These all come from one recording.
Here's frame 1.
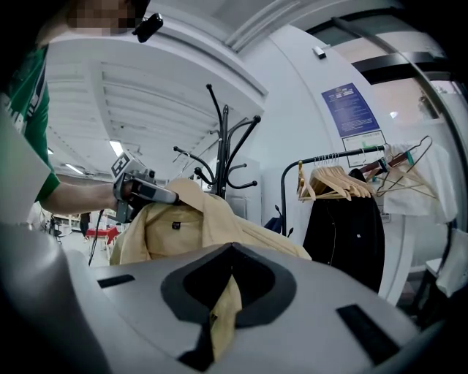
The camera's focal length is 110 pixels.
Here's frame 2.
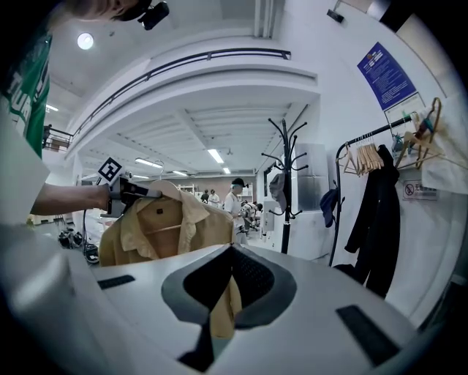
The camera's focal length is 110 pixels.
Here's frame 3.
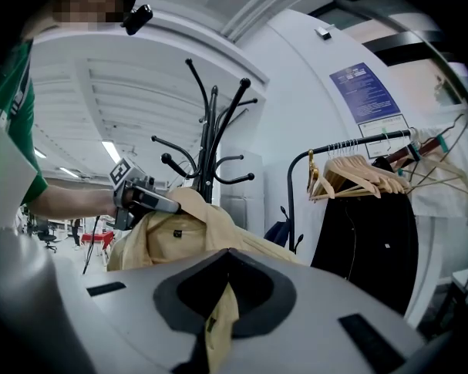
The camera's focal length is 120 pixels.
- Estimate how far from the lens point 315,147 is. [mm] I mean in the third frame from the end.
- Approx. 682 mm.
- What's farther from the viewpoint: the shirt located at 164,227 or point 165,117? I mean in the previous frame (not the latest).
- Point 165,117.
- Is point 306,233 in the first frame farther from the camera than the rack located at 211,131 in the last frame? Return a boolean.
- True
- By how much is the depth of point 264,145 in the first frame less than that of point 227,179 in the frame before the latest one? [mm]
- 3629 mm.
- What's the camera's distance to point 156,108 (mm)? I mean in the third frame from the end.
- Approx. 1207 mm.
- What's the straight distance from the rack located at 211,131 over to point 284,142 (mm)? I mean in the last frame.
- Approx. 702 mm.
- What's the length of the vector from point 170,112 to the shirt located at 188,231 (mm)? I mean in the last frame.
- Approx. 1895 mm.
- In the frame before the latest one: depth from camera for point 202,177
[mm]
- Approx. 4755 mm.
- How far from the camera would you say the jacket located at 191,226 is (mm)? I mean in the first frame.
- Approx. 195 mm.
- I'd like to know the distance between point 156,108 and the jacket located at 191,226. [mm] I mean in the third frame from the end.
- Approx. 1921 mm.
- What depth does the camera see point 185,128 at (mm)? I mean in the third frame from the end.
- Approx. 1746 mm.
